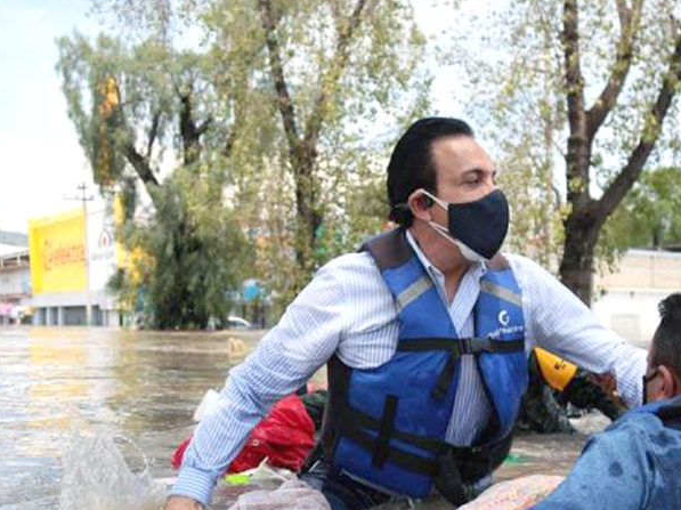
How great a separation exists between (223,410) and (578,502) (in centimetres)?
119

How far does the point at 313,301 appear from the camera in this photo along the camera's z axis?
3.21 metres

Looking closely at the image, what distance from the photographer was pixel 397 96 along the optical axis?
21.1 m

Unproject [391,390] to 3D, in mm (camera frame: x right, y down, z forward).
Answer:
(160, 422, 3214)

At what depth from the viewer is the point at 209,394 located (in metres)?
5.71

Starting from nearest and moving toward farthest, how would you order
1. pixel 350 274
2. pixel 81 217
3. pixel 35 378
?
pixel 350 274 < pixel 35 378 < pixel 81 217

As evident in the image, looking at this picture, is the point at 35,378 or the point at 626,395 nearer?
the point at 626,395

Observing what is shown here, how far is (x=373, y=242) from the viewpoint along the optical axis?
3.33m

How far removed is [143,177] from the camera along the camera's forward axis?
35249 millimetres

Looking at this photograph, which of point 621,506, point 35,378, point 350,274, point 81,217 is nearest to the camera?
point 621,506

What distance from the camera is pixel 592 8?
15.8 m

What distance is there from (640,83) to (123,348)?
32.0ft

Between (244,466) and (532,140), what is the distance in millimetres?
18477

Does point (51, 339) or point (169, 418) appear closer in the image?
point (169, 418)

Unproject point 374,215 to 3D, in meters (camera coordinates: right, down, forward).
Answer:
(0.72, -0.83, 21.85)

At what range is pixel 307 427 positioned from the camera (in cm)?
462

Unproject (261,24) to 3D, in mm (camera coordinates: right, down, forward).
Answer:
(-1556, -4550, 20894)

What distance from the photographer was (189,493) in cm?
303

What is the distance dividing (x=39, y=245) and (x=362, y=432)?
7344cm

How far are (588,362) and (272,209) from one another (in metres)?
20.5

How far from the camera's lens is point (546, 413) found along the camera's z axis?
5883 mm

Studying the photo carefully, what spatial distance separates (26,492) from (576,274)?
13309mm

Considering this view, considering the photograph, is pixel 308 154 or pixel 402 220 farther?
pixel 308 154
